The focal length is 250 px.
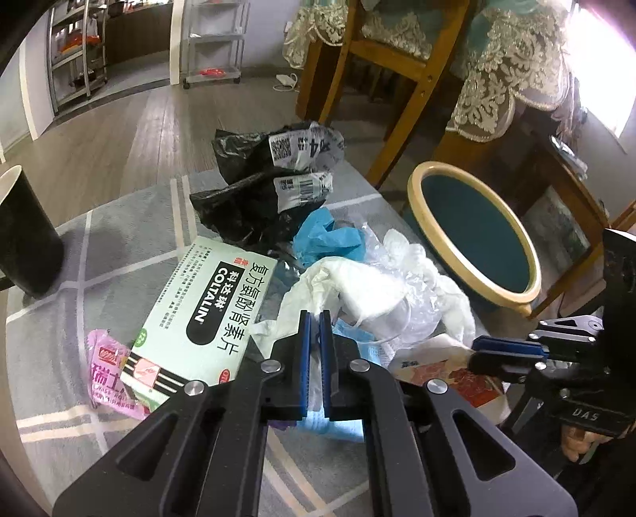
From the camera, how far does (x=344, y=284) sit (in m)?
0.127

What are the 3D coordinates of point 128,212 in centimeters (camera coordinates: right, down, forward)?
(-20.5, -5.2, 20.7)

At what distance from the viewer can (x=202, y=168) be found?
61.8cm

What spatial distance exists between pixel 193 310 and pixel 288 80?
1.558 m

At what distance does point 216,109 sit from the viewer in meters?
0.856

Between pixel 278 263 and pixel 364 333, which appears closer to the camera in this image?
pixel 364 333

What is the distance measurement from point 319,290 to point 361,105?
1421mm

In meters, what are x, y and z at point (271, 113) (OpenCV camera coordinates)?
(-0.190, -0.630, 0.902)

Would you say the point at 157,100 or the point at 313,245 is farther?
the point at 157,100

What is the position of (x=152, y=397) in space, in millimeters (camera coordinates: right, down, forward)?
(-91, 77, 98)

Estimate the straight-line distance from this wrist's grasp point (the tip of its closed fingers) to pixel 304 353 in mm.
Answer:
45

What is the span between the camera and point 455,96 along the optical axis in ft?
1.296

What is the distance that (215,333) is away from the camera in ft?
0.442

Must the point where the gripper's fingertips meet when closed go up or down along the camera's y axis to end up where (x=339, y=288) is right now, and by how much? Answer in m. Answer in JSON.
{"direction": "up", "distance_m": 0.020}

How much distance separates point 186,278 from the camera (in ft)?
0.513

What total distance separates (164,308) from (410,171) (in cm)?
93.0

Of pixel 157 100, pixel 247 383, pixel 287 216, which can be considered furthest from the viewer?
pixel 157 100

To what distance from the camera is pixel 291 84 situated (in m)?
1.173

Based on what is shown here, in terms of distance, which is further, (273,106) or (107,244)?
(273,106)

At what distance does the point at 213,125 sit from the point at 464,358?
3.248 feet

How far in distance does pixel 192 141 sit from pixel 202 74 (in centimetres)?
79.5

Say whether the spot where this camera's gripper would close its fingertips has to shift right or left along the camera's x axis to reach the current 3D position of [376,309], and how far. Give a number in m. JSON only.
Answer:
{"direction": "right", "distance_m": 0.032}

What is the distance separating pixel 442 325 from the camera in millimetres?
211

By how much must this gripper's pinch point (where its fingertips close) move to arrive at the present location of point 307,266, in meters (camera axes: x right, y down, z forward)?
(-0.005, -0.031, 0.022)

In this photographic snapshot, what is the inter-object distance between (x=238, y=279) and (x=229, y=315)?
28 mm

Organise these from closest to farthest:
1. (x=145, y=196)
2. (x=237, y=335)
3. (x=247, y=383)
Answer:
1. (x=247, y=383)
2. (x=237, y=335)
3. (x=145, y=196)

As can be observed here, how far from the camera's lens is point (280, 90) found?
3.642ft
